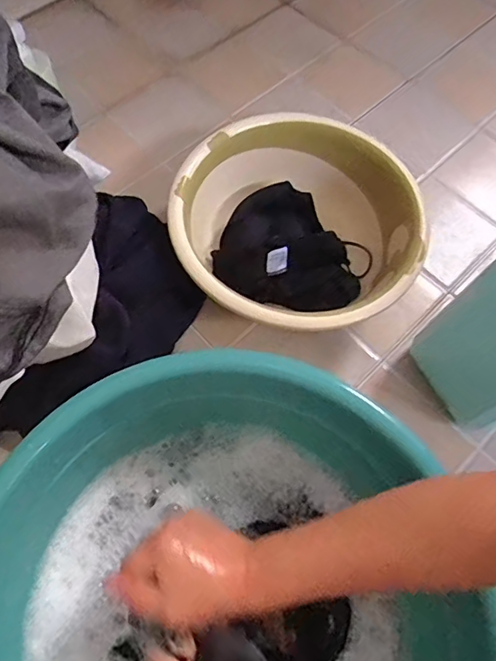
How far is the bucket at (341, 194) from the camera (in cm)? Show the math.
Edge pixels: (166, 222), (427, 222)
Real size ≈ 35.4 cm
Apparent size = 427 − 166 = 261 px
Focal length ≈ 500 px
Depth = focal length × real size / apparent size = 500 × 35.4 / 261 = 67.8 cm
